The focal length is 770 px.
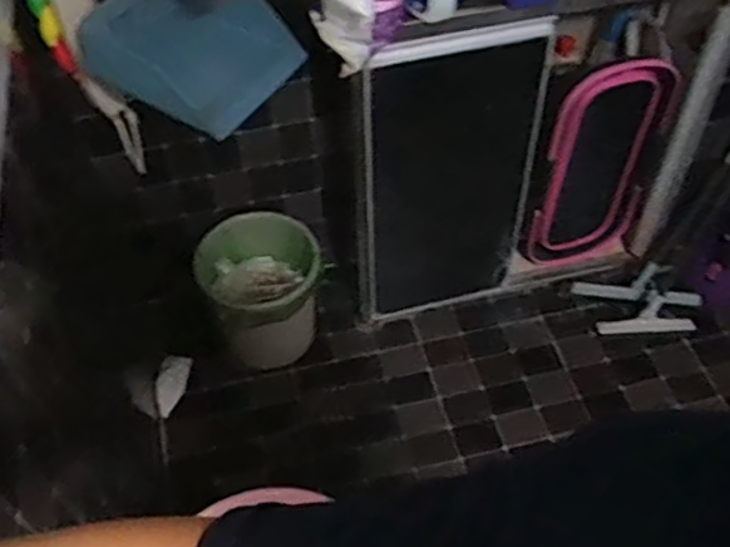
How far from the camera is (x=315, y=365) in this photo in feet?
5.70

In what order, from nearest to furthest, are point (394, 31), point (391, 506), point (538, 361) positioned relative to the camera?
1. point (394, 31)
2. point (391, 506)
3. point (538, 361)

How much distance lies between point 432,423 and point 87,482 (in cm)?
87.3

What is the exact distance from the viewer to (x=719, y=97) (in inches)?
59.40

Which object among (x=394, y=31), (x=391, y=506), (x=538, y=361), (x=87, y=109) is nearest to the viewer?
(x=394, y=31)

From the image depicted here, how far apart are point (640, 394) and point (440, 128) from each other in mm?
730

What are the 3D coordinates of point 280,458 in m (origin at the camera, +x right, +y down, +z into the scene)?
(-0.175, 0.383, 1.599)

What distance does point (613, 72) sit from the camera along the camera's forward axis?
146.7 cm

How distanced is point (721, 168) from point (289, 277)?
3.151 feet

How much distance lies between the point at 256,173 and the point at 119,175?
285 mm

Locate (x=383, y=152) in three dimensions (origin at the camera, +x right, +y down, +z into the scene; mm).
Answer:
(34, -229, 1465)

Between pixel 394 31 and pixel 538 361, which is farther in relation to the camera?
pixel 538 361

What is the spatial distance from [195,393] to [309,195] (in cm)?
49.9

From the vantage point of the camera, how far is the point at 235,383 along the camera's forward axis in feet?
5.60

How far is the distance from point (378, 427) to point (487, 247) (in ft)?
1.56

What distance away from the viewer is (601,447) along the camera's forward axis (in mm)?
1670

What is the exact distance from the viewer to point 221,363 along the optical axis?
1.72 meters

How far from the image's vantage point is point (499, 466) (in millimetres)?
1651

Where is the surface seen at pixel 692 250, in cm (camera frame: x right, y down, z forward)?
(76.0, -5.4, 179.1)

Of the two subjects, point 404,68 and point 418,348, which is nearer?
point 404,68

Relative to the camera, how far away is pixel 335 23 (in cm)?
118.9

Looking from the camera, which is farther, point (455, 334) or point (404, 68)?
point (455, 334)

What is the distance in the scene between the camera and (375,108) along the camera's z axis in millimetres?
1373
